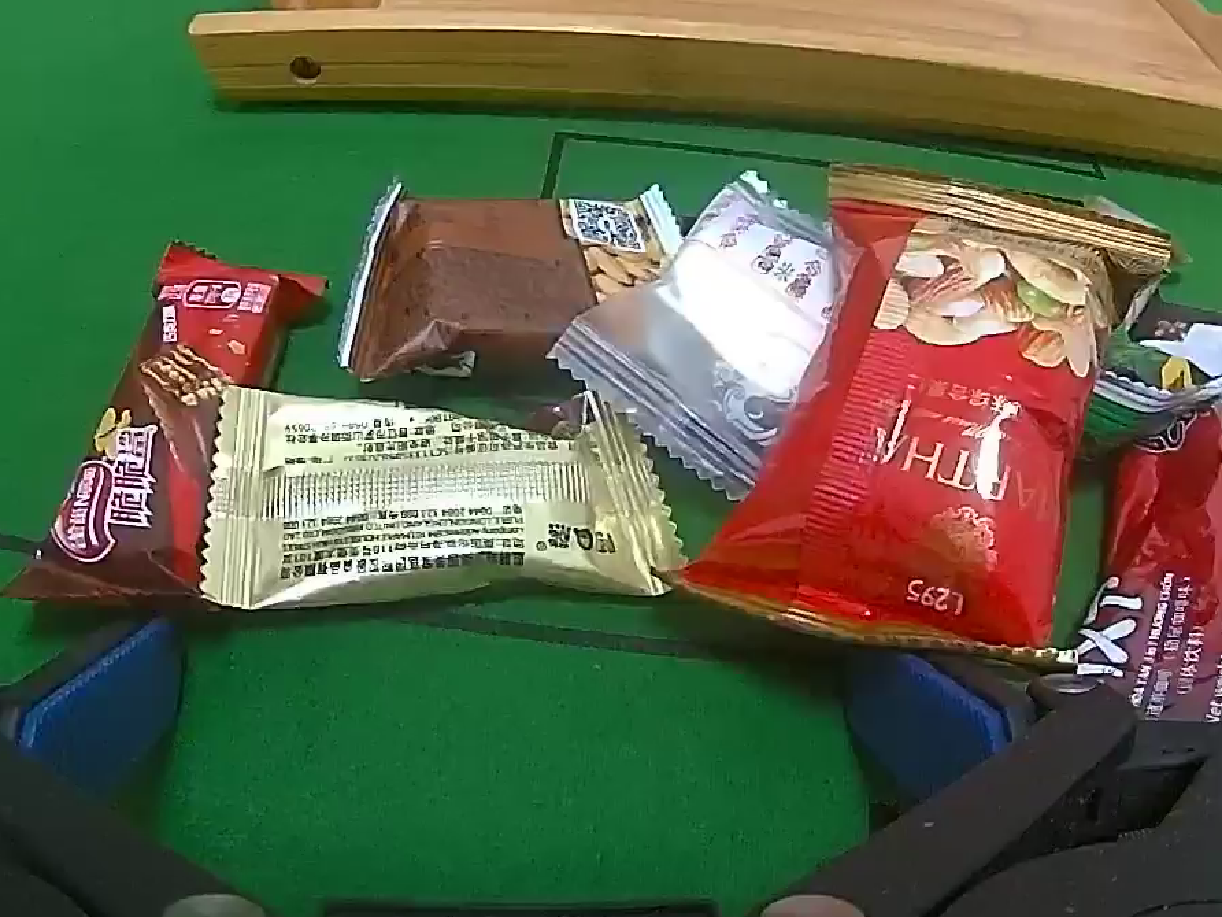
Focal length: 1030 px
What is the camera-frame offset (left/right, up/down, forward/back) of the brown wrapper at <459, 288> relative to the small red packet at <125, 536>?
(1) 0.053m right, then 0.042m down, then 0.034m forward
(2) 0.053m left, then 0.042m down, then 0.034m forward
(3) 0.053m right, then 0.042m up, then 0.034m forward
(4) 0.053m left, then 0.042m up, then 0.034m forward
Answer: 3
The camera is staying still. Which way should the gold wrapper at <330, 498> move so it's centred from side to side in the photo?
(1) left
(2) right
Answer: 2
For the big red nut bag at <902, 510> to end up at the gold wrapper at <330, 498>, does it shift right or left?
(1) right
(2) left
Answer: 2
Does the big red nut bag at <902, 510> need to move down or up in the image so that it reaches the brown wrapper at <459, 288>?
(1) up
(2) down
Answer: 1
